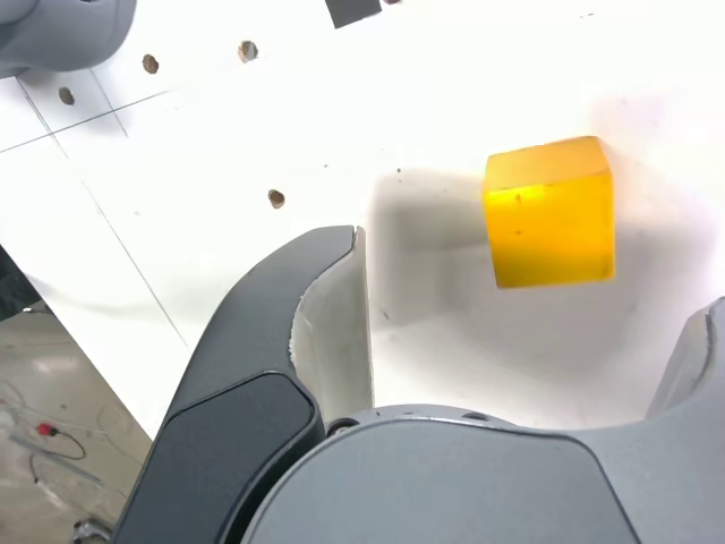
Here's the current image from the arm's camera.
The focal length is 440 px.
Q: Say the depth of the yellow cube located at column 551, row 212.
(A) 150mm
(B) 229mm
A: A
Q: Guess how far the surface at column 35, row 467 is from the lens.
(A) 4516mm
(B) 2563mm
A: B
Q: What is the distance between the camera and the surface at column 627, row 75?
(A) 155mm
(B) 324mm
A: A
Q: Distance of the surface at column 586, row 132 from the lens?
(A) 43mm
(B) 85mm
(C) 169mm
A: C
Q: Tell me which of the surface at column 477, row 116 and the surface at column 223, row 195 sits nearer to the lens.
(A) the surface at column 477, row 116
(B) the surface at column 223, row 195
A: A
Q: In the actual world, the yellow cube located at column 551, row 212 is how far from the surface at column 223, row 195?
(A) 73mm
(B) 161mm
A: B
